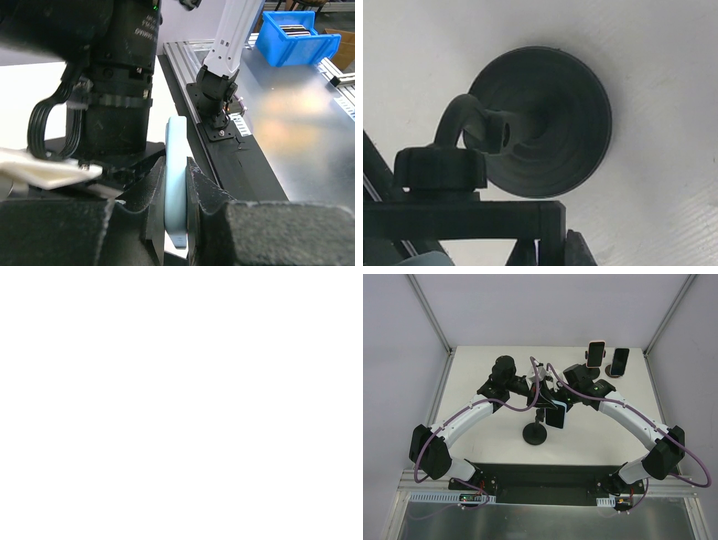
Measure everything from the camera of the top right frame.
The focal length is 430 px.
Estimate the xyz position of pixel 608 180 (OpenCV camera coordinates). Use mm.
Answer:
(52, 36, 325)

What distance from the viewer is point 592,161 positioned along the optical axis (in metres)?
0.32

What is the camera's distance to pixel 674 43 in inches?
12.26

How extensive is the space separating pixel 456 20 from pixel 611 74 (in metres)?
0.13

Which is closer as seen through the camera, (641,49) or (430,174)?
(430,174)

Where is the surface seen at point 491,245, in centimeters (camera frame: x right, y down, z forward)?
(-4.1, 9.4, 35.4)

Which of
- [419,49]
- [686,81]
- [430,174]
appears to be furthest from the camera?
[419,49]

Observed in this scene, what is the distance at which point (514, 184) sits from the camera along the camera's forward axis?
1.096 ft

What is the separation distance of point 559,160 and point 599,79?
66mm

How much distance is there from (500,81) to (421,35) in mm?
88

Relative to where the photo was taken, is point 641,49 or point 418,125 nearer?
point 641,49

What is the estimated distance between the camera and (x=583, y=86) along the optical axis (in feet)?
1.04

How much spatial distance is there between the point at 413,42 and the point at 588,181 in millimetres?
186

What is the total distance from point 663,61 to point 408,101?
0.692 feet

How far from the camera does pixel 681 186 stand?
309 mm

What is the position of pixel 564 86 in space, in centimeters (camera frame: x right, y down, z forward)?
(1.8, -3.3, 32.2)

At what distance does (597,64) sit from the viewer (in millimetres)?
328

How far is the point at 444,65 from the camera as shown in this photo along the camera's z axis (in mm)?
366

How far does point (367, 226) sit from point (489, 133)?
84 millimetres

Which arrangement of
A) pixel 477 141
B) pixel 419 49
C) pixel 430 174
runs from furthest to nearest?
pixel 419 49, pixel 477 141, pixel 430 174

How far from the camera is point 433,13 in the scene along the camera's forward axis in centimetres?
36.9

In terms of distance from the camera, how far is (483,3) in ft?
1.17

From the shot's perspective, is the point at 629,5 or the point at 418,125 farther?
the point at 418,125
